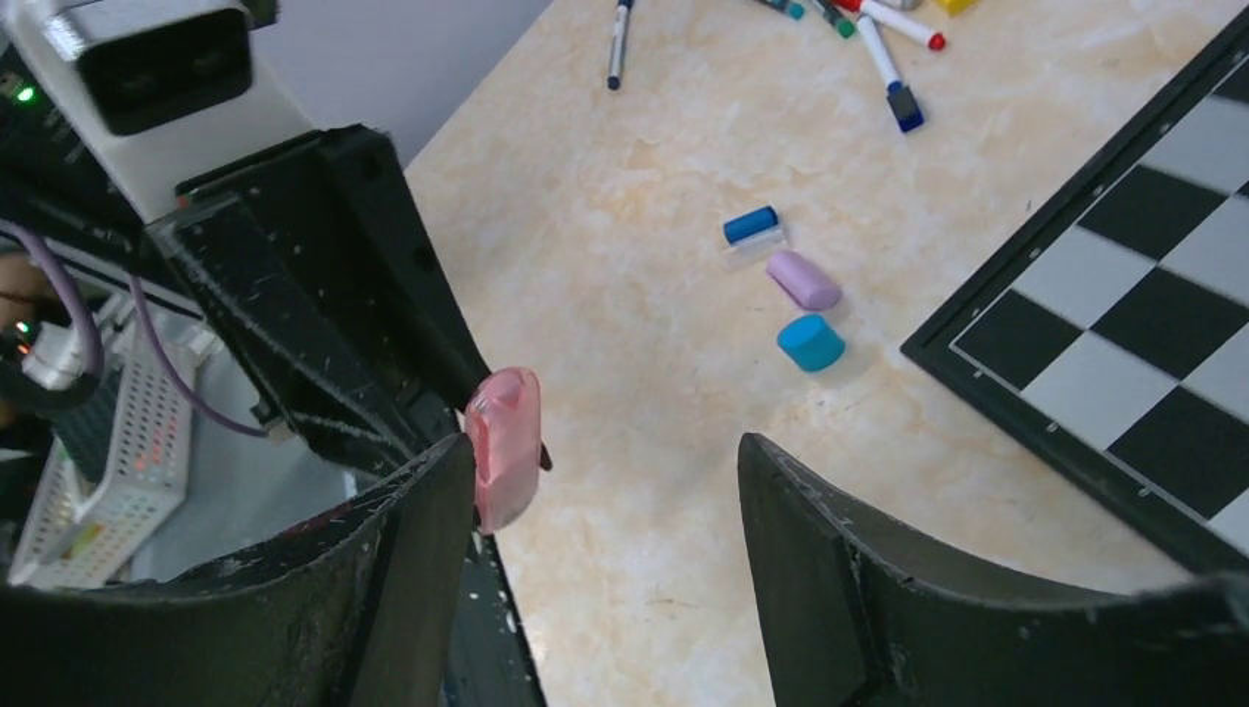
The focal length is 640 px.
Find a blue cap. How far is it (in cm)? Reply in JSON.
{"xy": [809, 339], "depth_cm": 31.5}
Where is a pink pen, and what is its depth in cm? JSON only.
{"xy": [505, 405], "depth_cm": 15.8}
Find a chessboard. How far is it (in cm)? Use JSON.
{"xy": [1086, 339], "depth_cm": 25.2}
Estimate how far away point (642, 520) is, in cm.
36.7
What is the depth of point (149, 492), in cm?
71.4
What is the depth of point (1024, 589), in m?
0.063
